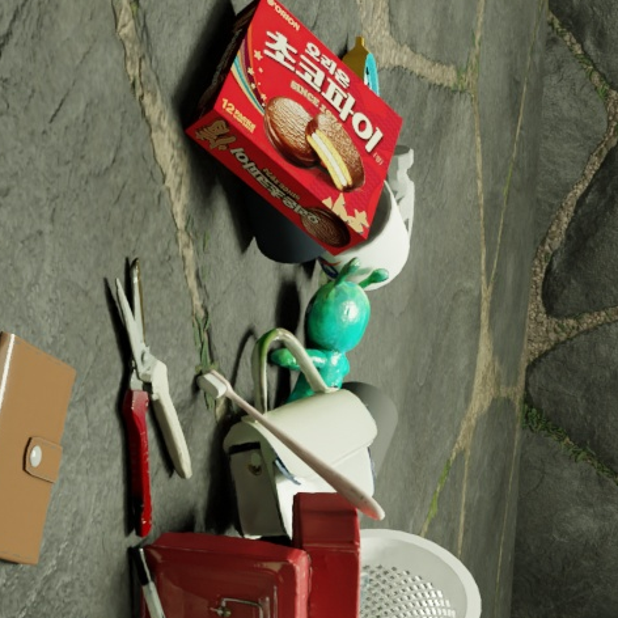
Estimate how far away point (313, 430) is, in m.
1.011
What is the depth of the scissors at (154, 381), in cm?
84.0
